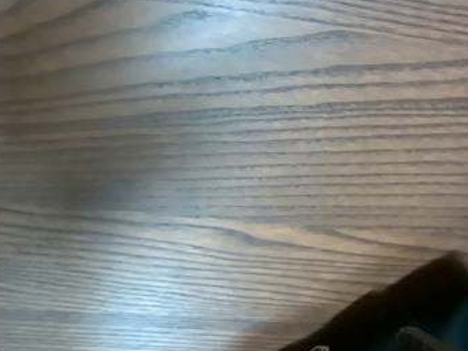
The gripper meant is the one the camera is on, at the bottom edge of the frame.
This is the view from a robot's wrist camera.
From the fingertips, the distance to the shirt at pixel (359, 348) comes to 25.0 centimetres.
